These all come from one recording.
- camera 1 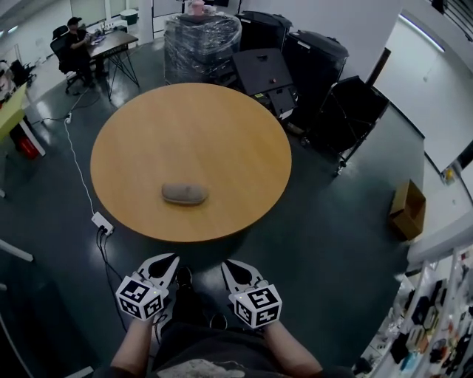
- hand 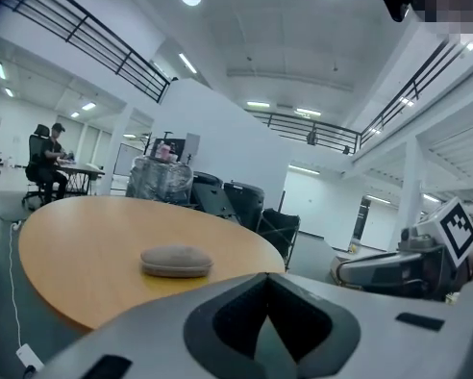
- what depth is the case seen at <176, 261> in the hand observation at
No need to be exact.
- approx. 0.3 meters
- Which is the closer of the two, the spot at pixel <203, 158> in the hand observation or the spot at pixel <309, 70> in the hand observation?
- the spot at pixel <203, 158> in the hand observation
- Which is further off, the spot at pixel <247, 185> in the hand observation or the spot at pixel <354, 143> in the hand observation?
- the spot at pixel <354, 143> in the hand observation
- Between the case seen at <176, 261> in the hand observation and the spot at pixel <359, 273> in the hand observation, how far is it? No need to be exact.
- approx. 0.3 meters
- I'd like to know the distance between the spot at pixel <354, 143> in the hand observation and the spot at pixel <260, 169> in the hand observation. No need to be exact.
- approx. 3.4 meters
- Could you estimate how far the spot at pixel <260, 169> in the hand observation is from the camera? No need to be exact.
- approx. 2.7 meters
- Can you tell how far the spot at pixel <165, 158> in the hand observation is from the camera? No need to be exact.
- approx. 1.6 meters
